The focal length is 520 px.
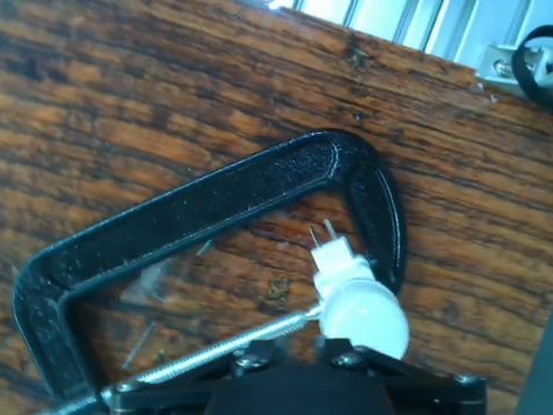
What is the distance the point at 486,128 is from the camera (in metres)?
0.39

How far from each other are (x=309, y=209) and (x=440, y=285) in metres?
0.12

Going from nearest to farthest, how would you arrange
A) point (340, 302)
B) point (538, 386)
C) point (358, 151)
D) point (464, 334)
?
1. point (340, 302)
2. point (358, 151)
3. point (464, 334)
4. point (538, 386)

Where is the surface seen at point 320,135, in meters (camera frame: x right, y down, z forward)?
(0.033, -0.053, 0.381)

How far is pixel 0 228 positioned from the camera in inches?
15.92

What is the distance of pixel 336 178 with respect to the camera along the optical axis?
38.1cm

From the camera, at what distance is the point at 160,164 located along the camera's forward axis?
1.306 feet

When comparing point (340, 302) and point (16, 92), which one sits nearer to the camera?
point (340, 302)

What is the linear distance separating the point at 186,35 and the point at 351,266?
0.21m

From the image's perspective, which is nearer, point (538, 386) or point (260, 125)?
point (260, 125)

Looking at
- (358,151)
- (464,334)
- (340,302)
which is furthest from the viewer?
(464,334)

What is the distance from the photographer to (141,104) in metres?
0.40

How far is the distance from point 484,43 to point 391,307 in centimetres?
22.6

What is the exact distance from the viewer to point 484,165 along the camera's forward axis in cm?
39.3

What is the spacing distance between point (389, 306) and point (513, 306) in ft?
0.55

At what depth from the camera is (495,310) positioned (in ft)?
1.32

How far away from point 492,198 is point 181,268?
246 millimetres

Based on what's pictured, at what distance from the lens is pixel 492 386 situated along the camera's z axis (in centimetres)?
40.7

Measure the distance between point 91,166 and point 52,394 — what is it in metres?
0.17

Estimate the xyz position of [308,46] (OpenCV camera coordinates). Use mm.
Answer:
(24, -121, 389)

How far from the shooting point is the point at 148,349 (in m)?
0.41

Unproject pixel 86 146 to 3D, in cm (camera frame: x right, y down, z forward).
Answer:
(-14.1, -4.5, 39.8)

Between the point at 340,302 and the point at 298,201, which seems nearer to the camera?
the point at 340,302
